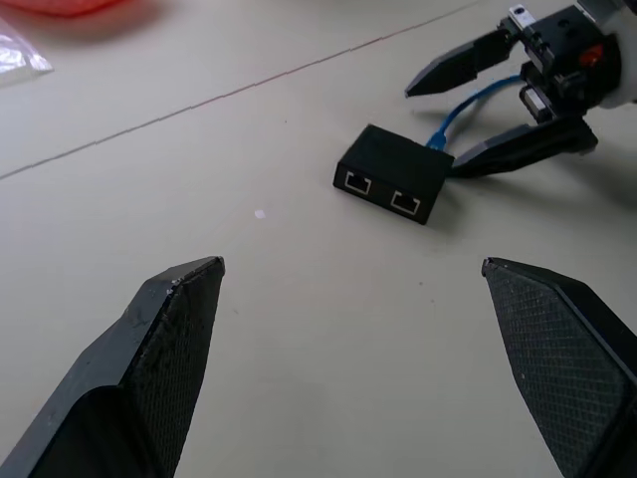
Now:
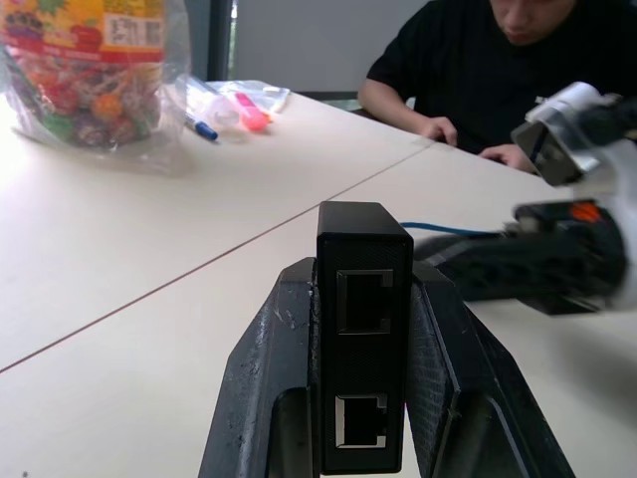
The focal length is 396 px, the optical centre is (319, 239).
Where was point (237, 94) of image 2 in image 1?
out of view
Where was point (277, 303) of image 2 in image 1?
on the gripper
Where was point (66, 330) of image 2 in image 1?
[285, 68]
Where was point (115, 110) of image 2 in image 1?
out of view
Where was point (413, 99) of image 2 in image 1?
out of view
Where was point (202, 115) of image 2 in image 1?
out of view
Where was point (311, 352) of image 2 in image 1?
on the gripper
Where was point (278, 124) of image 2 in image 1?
out of view
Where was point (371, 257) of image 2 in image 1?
moved
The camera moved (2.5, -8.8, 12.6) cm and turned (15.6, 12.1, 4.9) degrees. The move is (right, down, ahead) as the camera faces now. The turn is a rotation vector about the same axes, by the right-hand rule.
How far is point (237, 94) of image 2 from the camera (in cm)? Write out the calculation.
In image 1: out of view, so can't triangulate
Depth by eye ≈ 54.7 cm
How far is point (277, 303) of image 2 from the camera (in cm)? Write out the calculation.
In image 1: it moves with the camera, so can't triangulate
Depth by eye ≈ 7.2 cm
